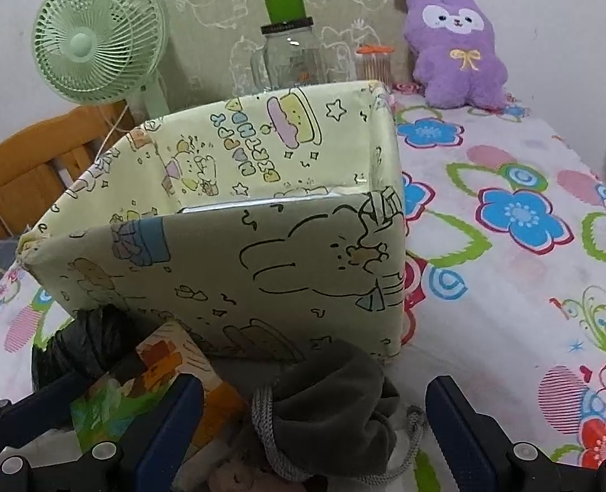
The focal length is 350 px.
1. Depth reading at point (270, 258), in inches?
4.7
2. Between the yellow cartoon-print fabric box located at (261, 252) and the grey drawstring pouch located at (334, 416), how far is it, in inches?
2.4
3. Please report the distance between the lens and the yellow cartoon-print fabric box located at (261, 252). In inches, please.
4.7
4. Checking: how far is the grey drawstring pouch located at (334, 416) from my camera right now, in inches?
4.1
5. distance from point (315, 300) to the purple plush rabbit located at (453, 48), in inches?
17.1
